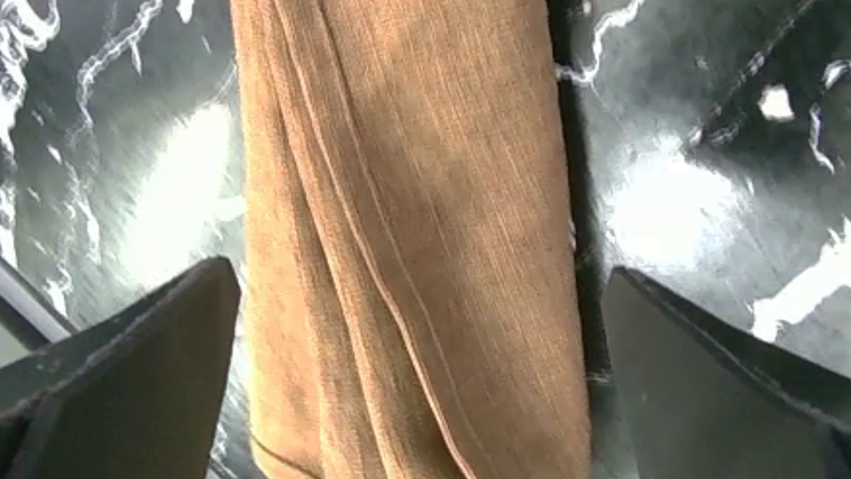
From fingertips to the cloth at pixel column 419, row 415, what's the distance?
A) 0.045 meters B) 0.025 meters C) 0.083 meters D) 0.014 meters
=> A)
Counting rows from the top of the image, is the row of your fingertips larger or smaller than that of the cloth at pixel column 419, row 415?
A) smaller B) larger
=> A)
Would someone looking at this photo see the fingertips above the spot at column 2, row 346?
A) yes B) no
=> A)
